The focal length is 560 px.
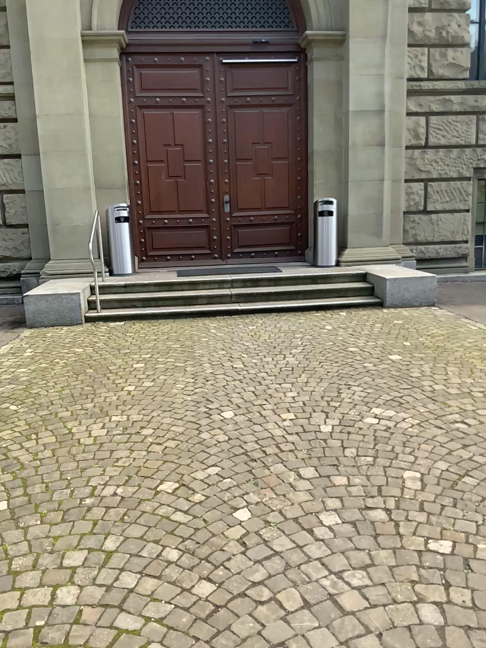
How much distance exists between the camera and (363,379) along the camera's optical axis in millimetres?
4596

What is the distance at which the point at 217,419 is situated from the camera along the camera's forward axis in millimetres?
3841

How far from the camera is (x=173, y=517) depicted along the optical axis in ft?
8.76

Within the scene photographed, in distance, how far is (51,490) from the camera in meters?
2.94

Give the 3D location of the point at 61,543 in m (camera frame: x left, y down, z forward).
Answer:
(0.80, 0.97, 2.49)

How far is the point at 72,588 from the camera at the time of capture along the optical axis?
2200 millimetres

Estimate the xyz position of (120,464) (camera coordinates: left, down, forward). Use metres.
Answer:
(0.70, 0.80, 3.21)

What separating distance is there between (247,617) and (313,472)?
1128 mm

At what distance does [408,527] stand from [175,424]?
1.72 metres

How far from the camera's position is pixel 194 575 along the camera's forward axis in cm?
226

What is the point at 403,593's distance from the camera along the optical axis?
6.98 feet

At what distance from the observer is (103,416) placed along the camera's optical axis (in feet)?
12.9

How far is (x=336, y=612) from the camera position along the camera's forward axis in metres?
2.05

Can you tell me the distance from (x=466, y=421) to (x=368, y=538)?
1596 millimetres

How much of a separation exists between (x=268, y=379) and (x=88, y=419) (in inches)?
59.2

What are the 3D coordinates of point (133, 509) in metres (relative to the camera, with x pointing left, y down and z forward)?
(0.53, 0.90, 2.75)

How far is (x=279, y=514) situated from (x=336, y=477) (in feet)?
1.57

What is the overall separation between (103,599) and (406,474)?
1668 mm
